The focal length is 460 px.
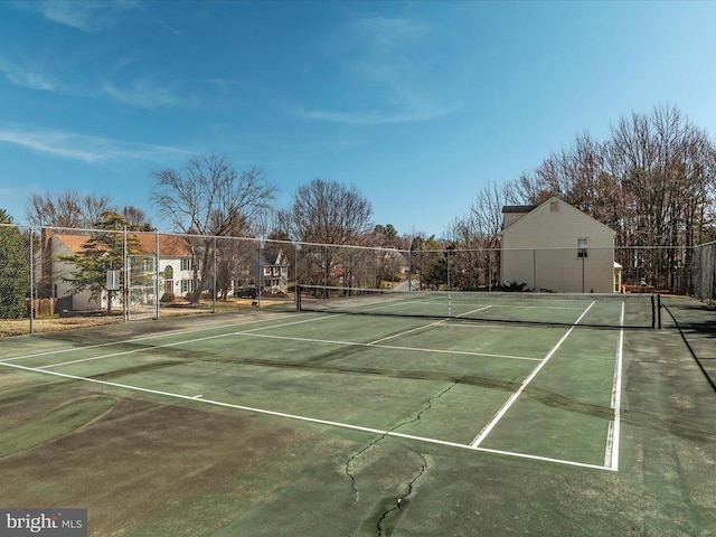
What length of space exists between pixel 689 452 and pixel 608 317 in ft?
46.6

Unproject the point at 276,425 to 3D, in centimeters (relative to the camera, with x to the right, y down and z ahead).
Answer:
(-102, 198, 575)

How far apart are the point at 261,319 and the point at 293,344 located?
5.99 metres

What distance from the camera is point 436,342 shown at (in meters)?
11.9

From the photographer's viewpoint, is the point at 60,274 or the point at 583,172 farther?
the point at 583,172

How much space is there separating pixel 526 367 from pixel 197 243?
2125cm

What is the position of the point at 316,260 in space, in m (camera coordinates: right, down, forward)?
(-3.25, -0.65, 35.34)

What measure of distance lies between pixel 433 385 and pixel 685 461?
145 inches

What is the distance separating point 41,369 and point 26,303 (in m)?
8.26

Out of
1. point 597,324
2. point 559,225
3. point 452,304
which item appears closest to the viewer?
point 597,324

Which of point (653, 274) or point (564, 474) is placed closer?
point (564, 474)

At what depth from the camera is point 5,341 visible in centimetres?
1270

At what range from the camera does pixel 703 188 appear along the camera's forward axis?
36.0m

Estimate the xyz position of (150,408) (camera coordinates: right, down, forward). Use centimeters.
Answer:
(-295, 200, 648)

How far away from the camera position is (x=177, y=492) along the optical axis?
4039 mm

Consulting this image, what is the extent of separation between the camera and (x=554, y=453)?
15.7 ft

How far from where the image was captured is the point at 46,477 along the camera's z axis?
14.4 feet

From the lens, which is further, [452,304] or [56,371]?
[452,304]

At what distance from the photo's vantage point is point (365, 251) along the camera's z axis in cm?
3534

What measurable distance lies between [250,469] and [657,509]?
3569 mm

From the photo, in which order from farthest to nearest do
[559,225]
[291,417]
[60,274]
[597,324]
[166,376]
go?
[559,225]
[60,274]
[597,324]
[166,376]
[291,417]

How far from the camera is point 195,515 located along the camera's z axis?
3.67 m

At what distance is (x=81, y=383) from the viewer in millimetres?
8023
